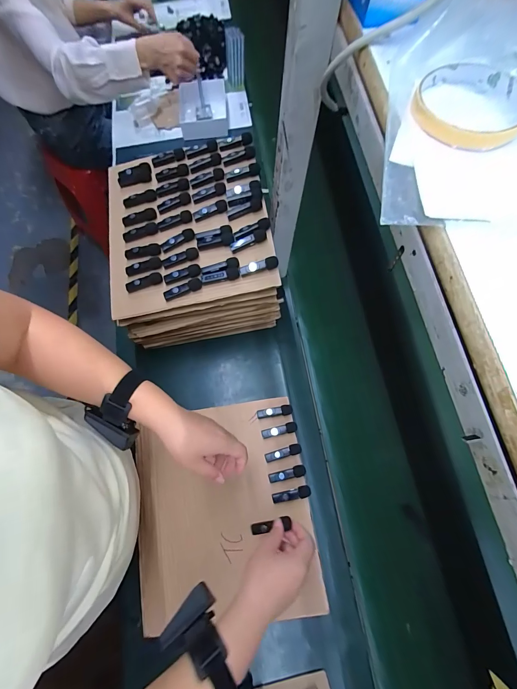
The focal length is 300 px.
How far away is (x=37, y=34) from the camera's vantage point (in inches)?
30.04

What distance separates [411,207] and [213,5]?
4.391 feet

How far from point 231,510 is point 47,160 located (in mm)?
1436

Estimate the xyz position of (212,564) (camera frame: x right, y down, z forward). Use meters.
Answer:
(-0.077, 0.363, 0.467)

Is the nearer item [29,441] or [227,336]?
[29,441]

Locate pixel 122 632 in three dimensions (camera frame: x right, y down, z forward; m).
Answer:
(-0.322, 0.681, 0.651)

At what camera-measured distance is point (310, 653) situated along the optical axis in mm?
464

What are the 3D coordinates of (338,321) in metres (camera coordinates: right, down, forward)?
(0.190, -0.051, 0.744)

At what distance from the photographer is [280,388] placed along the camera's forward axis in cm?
63.7

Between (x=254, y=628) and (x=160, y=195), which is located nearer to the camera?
(x=254, y=628)

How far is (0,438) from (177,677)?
295 mm

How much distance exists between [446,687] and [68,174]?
5.896ft

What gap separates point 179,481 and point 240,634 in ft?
0.86

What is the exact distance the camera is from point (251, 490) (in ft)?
1.69

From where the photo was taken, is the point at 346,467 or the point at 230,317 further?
the point at 346,467

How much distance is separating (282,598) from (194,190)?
654 millimetres

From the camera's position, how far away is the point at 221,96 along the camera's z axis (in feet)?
2.98

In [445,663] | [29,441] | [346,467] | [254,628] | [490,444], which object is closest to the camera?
[490,444]

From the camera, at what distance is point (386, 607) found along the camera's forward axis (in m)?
0.55

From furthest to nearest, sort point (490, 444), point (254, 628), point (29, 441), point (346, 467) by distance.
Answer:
point (346, 467), point (254, 628), point (29, 441), point (490, 444)

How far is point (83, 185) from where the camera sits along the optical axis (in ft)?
4.17

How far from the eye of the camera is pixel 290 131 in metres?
0.41

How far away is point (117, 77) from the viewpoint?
0.76m
